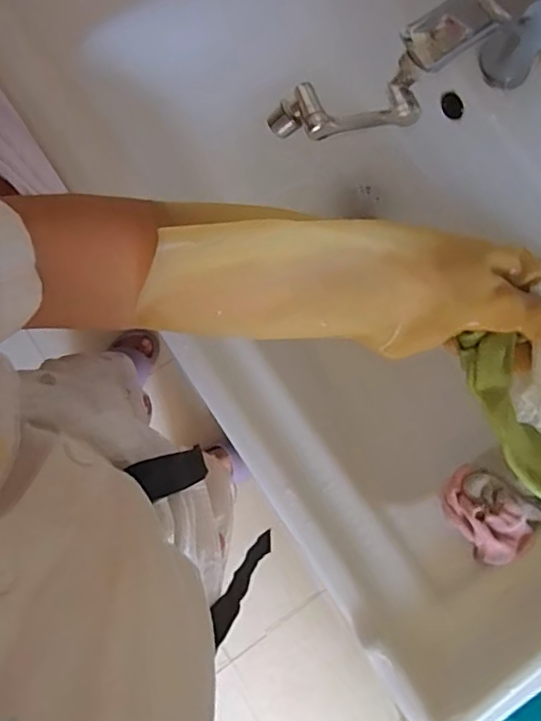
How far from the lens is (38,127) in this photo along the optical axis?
604mm

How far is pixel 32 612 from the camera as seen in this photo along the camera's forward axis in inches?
10.25

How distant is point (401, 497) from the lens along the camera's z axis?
48.7cm

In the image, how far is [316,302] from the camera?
32.6 centimetres

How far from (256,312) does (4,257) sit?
0.13 meters

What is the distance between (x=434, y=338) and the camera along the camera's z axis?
341 millimetres

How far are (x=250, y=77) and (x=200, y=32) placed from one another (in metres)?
0.08

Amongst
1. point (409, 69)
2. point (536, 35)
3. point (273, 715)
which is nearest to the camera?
point (409, 69)

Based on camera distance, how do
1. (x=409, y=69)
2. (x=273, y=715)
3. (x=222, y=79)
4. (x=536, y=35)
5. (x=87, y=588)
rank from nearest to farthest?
(x=87, y=588) → (x=409, y=69) → (x=536, y=35) → (x=222, y=79) → (x=273, y=715)

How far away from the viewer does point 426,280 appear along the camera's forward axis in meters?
0.32

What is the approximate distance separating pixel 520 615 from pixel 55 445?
35.8 centimetres

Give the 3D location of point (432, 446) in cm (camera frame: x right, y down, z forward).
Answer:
(13.9, 7.1, 48.7)

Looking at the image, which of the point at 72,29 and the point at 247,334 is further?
the point at 72,29

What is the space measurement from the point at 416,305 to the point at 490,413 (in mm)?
84

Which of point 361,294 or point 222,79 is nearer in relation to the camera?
point 361,294

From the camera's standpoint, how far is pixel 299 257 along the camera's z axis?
0.992 ft

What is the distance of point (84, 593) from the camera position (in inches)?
11.19

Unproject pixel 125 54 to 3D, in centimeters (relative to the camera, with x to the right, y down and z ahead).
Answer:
(-15.2, -32.2, 56.8)

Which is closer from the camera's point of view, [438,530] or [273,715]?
[438,530]

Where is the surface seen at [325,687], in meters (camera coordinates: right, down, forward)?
(0.113, 0.643, 1.206)

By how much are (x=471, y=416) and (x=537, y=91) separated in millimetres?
358

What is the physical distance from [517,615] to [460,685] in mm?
66

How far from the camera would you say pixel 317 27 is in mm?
593
